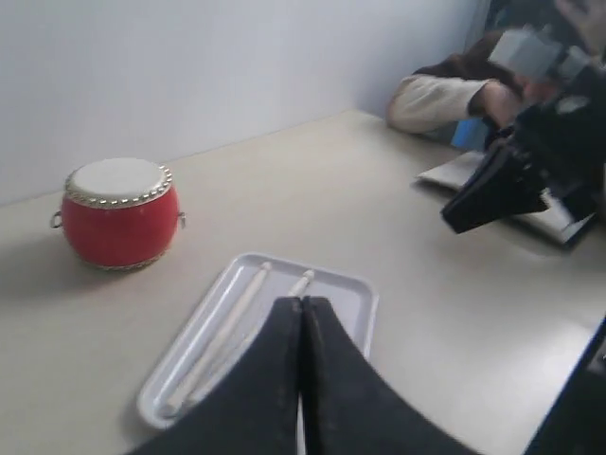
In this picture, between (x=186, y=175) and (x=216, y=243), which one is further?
(x=186, y=175)

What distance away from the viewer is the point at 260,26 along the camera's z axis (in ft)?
2.836

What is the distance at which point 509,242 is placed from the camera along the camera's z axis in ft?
2.353

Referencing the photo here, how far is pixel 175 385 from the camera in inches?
17.41

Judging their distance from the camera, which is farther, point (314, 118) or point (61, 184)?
point (314, 118)

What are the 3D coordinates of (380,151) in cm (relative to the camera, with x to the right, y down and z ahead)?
(16.8, -11.7, 99.1)

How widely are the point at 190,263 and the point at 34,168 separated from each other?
0.937 ft

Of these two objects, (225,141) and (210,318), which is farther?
(225,141)

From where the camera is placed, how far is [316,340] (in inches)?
3.65

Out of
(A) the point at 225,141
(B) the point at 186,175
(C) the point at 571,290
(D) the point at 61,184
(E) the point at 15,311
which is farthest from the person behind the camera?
(A) the point at 225,141

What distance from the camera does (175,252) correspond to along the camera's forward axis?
62.4cm

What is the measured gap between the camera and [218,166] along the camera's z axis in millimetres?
862

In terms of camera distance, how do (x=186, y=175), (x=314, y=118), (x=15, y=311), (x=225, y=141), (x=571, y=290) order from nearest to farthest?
(x=15, y=311)
(x=571, y=290)
(x=186, y=175)
(x=225, y=141)
(x=314, y=118)

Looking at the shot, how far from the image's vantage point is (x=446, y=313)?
1.860 feet

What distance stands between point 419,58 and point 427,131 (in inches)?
15.07

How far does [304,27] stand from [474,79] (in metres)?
0.402

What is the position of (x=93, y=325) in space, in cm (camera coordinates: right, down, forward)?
(-22.2, 12.7, 50.1)

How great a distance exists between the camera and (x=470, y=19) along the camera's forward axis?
144.8cm

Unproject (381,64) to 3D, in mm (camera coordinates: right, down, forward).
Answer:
(207, -367, 1215)

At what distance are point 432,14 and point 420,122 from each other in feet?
1.381

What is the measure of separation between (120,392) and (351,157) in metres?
0.642

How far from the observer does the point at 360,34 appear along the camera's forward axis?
3.577 feet

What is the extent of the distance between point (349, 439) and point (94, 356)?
0.471m
